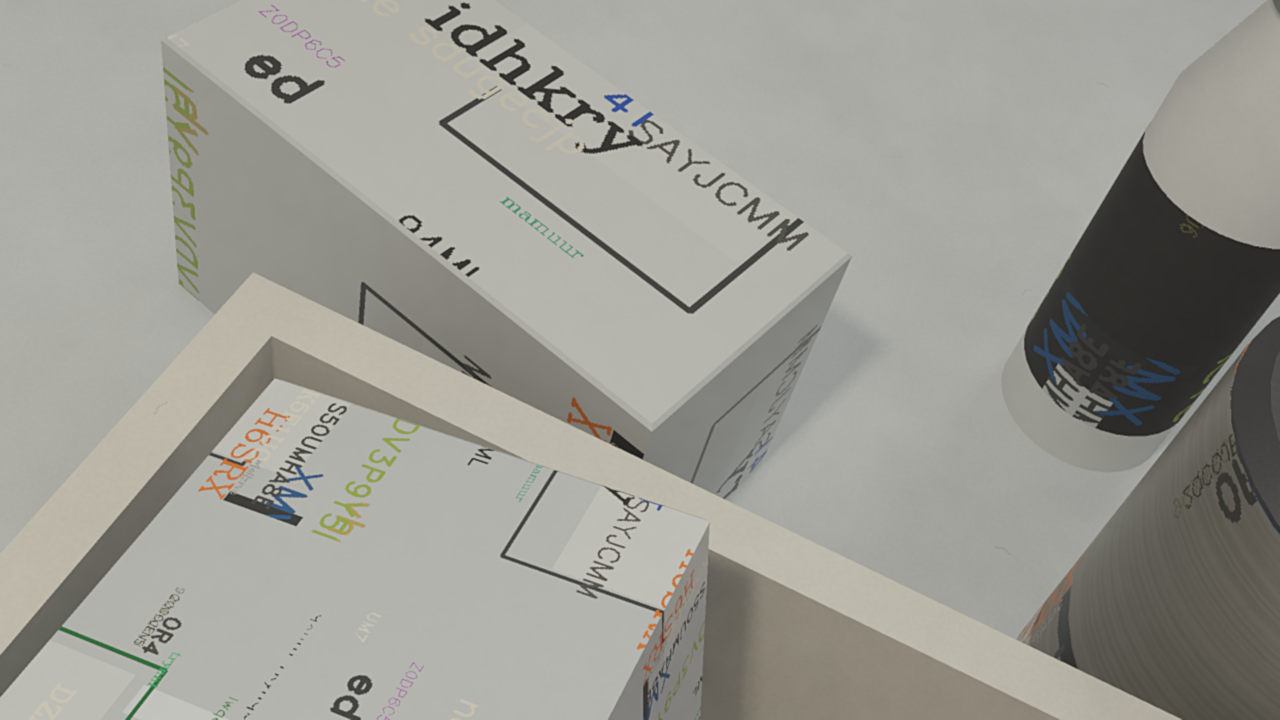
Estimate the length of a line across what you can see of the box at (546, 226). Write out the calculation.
Actual span ~ 13.9 cm
Endpoints: (164, 88), (820, 326)
Span in pixels = sqrt((820 - 164)**2 + (326 - 88)**2) = 698 px
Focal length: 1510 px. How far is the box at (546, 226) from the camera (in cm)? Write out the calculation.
Distance = focal length * actual span / span in pixels = 1510 * 13.9 / 698 = 30.1 cm
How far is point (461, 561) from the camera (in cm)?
19.5
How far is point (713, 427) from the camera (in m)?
0.29
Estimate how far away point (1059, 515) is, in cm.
35.4
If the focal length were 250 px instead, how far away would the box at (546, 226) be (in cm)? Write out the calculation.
Distance = focal length * actual span / span in pixels = 250 * 13.9 / 698 = 5.0 cm
